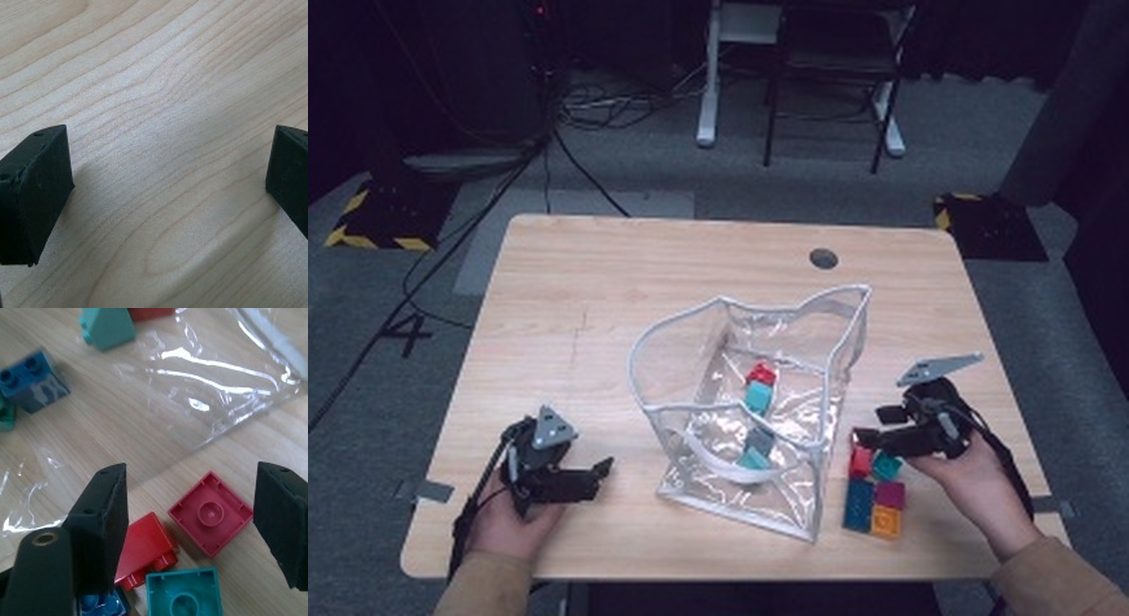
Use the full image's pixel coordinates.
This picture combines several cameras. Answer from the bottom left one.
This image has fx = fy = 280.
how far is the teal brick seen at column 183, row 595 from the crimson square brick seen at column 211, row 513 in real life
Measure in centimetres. 4.1 centimetres
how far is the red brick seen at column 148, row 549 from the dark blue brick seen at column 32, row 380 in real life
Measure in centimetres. 12.1 centimetres
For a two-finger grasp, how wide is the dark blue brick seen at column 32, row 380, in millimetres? 33 millimetres
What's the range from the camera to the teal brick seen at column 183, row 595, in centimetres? 12.4 centimetres
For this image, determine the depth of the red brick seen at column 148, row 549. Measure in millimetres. 122 millimetres
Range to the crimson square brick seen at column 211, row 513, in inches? 5.7 inches
